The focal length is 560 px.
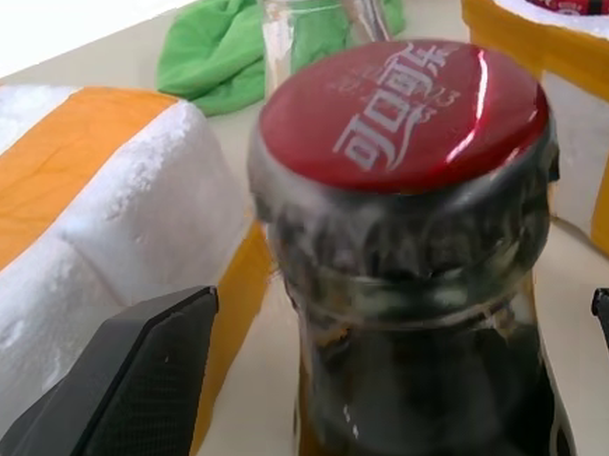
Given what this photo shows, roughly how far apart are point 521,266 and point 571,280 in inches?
7.64

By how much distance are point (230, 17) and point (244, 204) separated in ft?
0.890

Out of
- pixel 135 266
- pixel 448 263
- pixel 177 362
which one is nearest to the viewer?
pixel 448 263

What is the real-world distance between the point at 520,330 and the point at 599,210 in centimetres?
18.2

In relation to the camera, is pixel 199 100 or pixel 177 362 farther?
pixel 199 100

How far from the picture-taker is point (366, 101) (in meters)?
0.062

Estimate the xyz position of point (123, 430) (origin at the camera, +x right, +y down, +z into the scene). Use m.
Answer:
(-0.021, 0.024, 0.065)

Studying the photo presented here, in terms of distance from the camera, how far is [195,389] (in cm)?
8.9

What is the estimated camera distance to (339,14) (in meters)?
0.117

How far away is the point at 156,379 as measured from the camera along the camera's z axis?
7.4cm

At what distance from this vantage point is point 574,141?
222 millimetres

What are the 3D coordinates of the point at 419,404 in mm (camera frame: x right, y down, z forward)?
(15, 24, 71)

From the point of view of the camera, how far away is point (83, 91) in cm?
24.2

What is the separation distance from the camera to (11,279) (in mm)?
159

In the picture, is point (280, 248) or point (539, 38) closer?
point (280, 248)

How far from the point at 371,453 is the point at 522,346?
27 millimetres

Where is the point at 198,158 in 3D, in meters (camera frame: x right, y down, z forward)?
(-0.041, -0.026, 0.221)

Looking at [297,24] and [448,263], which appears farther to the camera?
[297,24]

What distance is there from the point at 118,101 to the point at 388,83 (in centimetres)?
18.7

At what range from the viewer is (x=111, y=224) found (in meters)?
0.183

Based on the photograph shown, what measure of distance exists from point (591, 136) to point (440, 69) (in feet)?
0.586

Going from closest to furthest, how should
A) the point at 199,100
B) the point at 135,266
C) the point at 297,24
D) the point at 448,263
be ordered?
the point at 448,263
the point at 297,24
the point at 135,266
the point at 199,100

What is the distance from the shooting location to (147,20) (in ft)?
1.882
